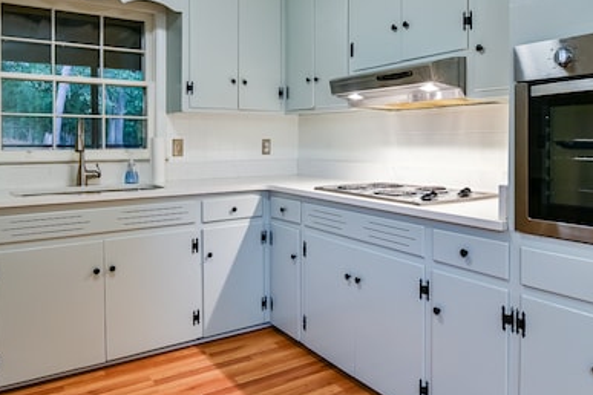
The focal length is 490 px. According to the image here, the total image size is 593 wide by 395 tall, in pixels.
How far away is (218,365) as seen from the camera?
2.76 meters

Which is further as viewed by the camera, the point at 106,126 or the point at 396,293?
the point at 106,126

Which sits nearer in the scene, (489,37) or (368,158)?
(489,37)

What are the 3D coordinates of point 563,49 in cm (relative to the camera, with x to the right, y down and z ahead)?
(82, -46, 145)

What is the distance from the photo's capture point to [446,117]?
264cm

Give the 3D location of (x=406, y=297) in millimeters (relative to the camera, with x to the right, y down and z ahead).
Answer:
(469, 418, 2124)

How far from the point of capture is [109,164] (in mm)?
3140

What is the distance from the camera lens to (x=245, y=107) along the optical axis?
3290mm

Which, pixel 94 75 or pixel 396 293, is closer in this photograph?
pixel 396 293

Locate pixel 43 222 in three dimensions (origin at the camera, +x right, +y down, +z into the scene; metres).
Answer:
(-1.23, 0.11, 2.46)

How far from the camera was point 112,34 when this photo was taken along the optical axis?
3135 mm

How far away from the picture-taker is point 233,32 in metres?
3.18

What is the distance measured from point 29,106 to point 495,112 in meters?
2.61

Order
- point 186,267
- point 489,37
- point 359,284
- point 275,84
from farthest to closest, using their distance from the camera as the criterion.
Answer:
point 275,84, point 186,267, point 359,284, point 489,37

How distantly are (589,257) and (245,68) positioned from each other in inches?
94.6

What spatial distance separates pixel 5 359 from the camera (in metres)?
2.45

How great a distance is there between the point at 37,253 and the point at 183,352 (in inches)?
38.3

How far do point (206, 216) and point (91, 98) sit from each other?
42.6 inches

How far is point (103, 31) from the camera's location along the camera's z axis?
3095 millimetres

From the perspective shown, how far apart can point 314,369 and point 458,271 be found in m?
1.13

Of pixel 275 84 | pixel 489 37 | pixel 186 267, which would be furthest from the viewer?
pixel 275 84

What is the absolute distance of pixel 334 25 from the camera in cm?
289

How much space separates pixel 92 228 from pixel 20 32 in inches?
50.1
